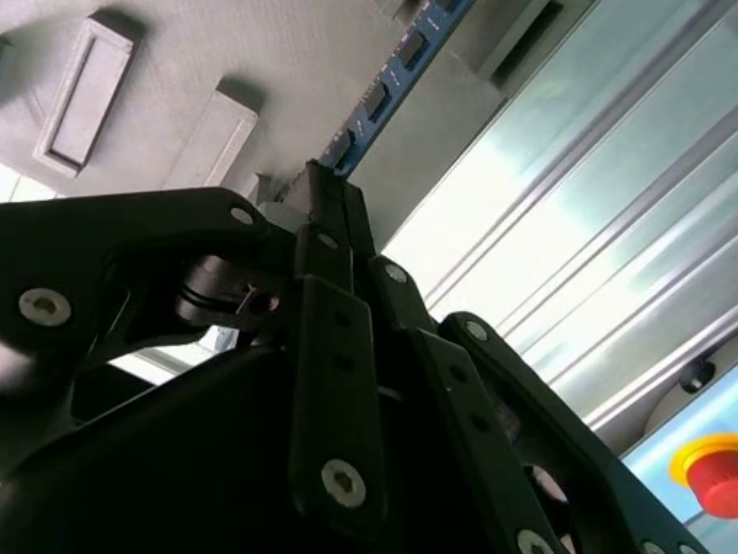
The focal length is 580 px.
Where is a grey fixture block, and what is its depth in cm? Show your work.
Position in the image: (106, 48)
Endpoints: (61, 82), (110, 104)
Size in the image = √((110 − 61)² + (104 − 82)²) = 54 px
Actual size ≈ 1.7 cm
Depth = focal length × actual size ÷ size in the image = 580 × 1.7 ÷ 54 = 18.3 cm
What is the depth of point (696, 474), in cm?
24.7
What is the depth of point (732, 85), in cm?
20.4
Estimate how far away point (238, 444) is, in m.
0.07
